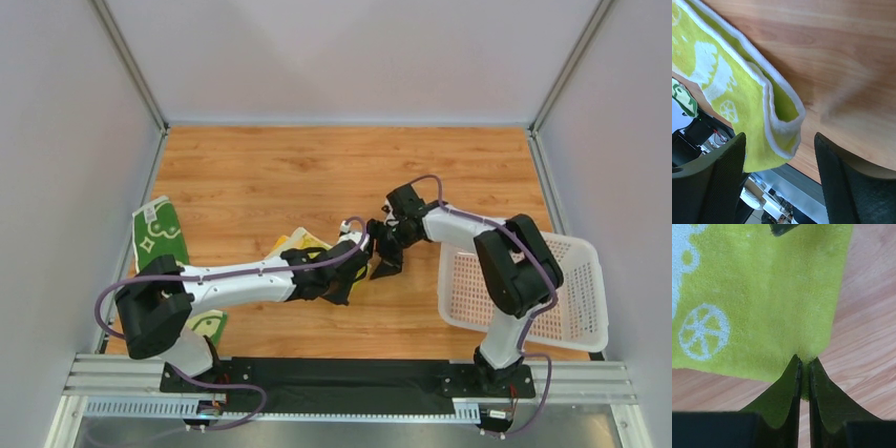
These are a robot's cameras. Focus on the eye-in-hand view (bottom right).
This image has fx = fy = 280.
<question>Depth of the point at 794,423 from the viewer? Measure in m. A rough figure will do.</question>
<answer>0.07m</answer>
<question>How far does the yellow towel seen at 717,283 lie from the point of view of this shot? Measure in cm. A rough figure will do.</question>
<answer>16cm</answer>
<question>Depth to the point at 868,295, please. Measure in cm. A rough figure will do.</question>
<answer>19cm</answer>
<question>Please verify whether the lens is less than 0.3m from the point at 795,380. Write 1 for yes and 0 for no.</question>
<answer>1</answer>
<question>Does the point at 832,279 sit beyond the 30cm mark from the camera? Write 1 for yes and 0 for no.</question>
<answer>0</answer>
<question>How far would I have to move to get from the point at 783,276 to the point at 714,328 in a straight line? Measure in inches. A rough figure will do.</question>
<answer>2in</answer>
